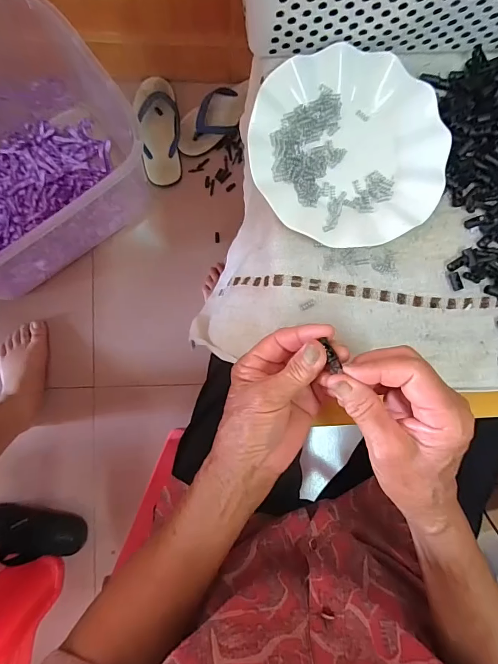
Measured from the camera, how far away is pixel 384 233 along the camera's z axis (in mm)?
351

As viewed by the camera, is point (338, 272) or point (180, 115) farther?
point (180, 115)

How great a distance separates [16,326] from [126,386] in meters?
0.264

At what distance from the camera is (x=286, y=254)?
365 mm

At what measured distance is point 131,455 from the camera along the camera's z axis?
85.8 centimetres

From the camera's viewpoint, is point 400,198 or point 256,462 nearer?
point 256,462

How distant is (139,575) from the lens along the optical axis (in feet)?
0.992

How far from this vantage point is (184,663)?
0.748 ft

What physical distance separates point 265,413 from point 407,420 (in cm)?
9.7

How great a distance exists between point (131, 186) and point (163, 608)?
0.760 m

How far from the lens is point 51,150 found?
794 millimetres

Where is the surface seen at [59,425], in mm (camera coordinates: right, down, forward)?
(-406, 202, 819)

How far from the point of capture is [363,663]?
27.1 cm

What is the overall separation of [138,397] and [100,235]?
364 millimetres

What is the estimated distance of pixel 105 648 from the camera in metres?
0.284

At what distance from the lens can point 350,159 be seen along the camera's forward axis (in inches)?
14.54

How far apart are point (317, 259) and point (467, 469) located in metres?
0.313

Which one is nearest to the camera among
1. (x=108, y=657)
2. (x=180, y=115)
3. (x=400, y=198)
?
(x=108, y=657)

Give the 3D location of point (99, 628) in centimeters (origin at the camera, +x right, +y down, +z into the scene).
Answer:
(-11.4, 22.6, 29.1)

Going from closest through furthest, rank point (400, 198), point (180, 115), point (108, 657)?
point (108, 657) < point (400, 198) < point (180, 115)

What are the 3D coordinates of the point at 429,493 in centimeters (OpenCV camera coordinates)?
(12.0, 10.7, 25.3)

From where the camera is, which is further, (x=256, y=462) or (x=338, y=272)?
(x=338, y=272)

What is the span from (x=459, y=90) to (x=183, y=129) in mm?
615
